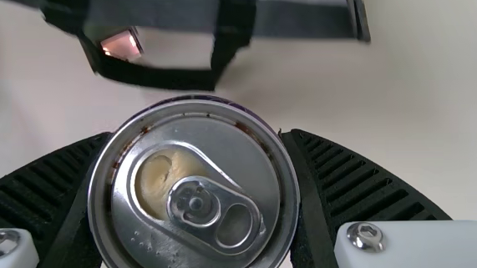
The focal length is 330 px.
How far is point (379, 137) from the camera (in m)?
0.342
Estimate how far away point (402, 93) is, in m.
0.353
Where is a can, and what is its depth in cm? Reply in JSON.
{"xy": [195, 194], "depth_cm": 8.5}
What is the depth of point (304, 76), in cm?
35.2
